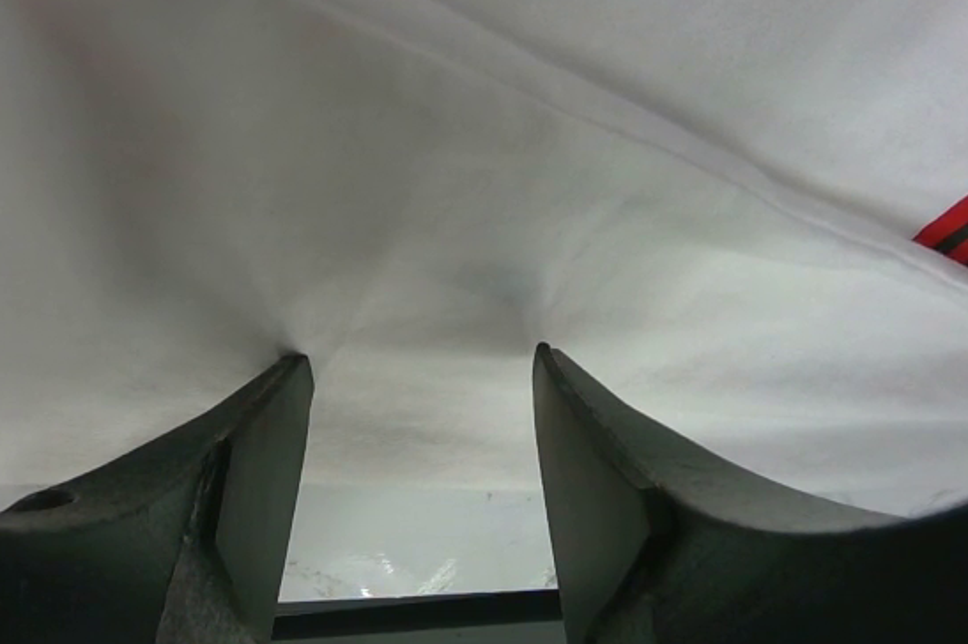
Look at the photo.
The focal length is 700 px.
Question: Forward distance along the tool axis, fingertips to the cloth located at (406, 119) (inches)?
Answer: approx. 0.3 inches

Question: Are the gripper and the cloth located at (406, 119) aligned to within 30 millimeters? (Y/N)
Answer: N

